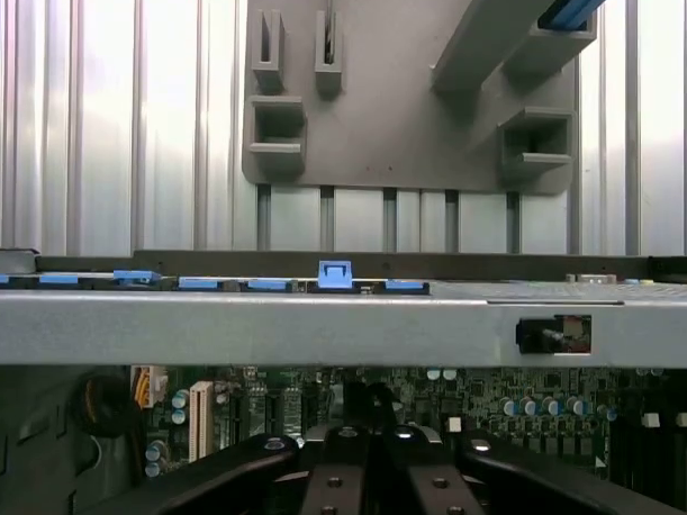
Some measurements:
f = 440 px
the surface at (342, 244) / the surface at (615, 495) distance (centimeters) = 21
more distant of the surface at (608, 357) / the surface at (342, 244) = surface at (342, 244)
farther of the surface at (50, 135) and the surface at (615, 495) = surface at (50, 135)
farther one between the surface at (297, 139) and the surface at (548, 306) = surface at (297, 139)
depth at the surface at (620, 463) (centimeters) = 26
